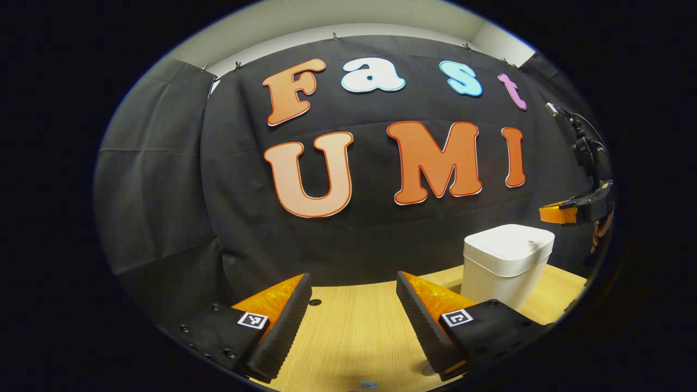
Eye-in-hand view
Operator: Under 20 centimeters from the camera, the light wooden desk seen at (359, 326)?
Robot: no
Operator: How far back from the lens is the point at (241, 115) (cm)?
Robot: 57.3
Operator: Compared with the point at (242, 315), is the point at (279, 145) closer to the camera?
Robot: no
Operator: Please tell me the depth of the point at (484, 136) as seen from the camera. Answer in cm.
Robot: 46.4
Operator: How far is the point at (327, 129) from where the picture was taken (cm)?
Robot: 56.2
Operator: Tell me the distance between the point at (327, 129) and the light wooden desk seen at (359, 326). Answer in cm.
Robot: 72.7
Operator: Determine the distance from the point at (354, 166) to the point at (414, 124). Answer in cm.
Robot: 26.9
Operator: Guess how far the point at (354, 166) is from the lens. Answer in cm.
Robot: 57.8
